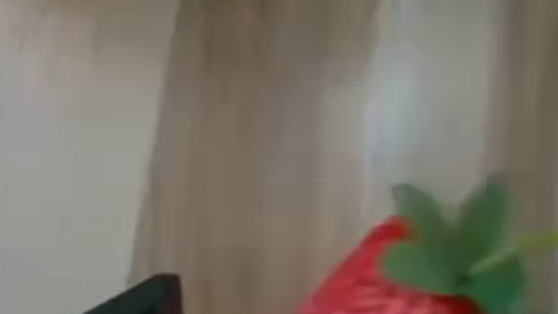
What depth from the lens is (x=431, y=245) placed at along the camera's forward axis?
0.384 feet

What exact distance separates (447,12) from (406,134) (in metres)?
0.031

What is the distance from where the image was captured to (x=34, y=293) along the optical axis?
0.430ft

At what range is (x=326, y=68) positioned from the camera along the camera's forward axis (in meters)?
0.142

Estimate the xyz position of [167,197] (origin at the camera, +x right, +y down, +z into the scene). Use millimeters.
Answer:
(-23, 9, 136)

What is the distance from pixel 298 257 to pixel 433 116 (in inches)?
1.67

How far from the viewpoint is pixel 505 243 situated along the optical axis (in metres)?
0.128

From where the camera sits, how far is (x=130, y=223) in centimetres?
13.4

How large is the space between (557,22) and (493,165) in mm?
38

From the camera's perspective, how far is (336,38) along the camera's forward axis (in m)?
0.144

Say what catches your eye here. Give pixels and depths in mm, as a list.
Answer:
- toy strawberry [418, 311]: 105 mm

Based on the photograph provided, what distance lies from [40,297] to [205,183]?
40 millimetres

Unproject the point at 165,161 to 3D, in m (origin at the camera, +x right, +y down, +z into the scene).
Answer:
(-0.023, 0.001, 0.138)

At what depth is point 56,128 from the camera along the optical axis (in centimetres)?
14.0

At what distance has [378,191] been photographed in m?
0.135
